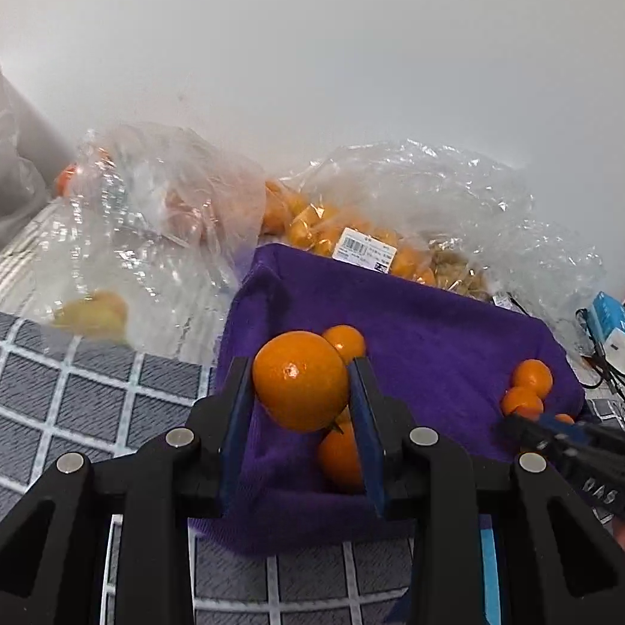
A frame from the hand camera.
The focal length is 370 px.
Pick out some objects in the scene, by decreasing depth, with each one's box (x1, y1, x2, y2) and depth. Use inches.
1. clear plastic bag: [278, 140, 603, 351]; 16.1 in
2. purple towel: [197, 244, 584, 555]; 12.1 in
3. clear plastic bag: [34, 124, 266, 365]; 10.3 in

